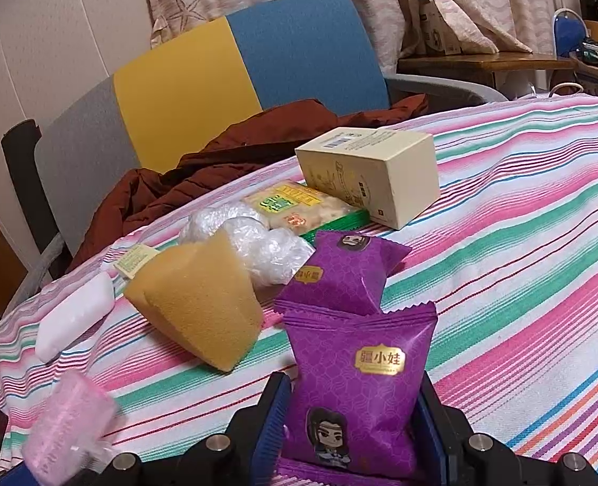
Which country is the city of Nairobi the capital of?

Kenya

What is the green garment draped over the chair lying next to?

The garment is reddish-brown, not green, and it lies beside the striped cloth.

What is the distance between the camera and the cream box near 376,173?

Somewhere near 19.6 centimeters.

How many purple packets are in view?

Two

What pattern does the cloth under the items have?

It has stripes in pink, green, blue and other colours on white.

